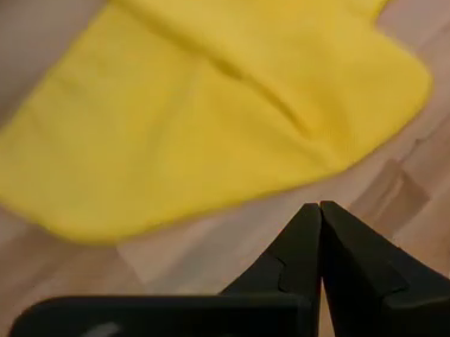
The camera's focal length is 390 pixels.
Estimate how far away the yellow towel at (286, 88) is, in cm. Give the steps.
Physical size ≈ 29.0 cm
Edges: (35, 88), (430, 88)
Apparent size = 430 − 35 = 395 px
Depth = focal length × physical size / apparent size = 390 × 29.0 / 395 = 28.6 cm
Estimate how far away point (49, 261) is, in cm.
24.6
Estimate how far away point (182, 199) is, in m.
0.259
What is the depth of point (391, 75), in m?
0.282
